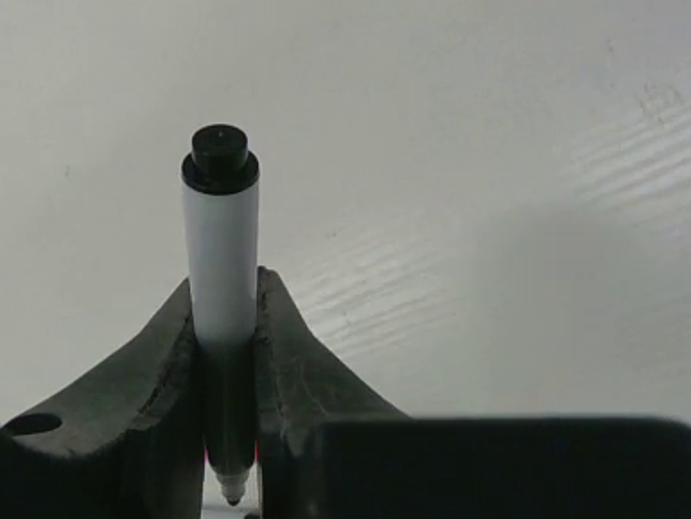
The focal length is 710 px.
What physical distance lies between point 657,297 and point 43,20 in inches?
12.16

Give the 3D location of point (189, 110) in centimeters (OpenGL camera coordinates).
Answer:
(-7.3, 6.9, -32.0)

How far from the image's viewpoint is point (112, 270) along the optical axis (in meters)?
0.34

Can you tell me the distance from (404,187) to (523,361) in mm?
81

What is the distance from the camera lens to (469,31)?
0.28m

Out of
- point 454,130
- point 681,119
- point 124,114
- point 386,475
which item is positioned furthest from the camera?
point 124,114

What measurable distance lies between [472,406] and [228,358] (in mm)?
202

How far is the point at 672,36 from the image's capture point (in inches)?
10.35

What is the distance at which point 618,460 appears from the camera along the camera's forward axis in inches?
1.42

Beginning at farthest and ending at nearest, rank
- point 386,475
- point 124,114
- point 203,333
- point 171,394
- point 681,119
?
1. point 124,114
2. point 681,119
3. point 203,333
4. point 171,394
5. point 386,475

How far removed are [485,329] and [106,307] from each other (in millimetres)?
177

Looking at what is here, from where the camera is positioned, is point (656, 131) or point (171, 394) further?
point (656, 131)

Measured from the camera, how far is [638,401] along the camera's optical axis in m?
0.27

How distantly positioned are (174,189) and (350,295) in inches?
3.81

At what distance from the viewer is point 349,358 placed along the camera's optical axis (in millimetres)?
302

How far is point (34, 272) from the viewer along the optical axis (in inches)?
13.78

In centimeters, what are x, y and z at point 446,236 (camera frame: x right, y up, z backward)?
(3.9, 1.0, -28.9)

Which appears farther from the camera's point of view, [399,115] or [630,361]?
[399,115]

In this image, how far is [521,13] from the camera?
0.909 feet

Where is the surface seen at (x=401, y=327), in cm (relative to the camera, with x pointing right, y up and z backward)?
(2.2, -2.7, -29.6)

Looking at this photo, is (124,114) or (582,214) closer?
(582,214)

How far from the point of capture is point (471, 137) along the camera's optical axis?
284 millimetres

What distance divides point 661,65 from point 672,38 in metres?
0.01
